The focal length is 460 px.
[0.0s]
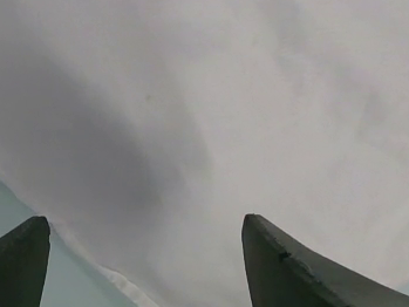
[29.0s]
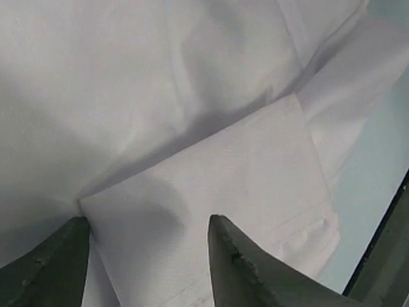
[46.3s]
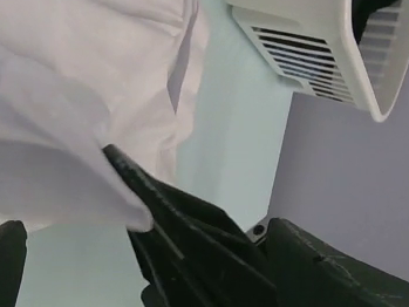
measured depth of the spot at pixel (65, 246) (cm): 41
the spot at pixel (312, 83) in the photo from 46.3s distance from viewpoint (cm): 68
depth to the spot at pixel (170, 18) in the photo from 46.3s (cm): 44
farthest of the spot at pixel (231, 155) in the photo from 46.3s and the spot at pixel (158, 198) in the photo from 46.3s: spot at pixel (231, 155) in the photo from 46.3s
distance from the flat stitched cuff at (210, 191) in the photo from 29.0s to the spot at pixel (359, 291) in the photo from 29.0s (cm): 23
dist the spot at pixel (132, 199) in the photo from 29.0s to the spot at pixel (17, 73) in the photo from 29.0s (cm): 6
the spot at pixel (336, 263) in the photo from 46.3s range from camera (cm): 10
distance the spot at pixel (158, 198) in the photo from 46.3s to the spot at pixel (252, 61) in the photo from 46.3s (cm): 51
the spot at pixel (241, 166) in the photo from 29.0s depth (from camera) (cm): 18
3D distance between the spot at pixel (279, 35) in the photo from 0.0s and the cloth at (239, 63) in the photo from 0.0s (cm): 2
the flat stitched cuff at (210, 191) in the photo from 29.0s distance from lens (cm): 17
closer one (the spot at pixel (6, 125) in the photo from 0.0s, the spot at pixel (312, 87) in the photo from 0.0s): spot at pixel (6, 125) in the photo from 0.0s
